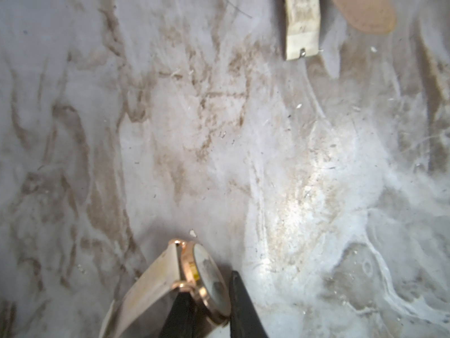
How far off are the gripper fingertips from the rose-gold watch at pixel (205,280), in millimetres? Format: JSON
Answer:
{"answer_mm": 24}
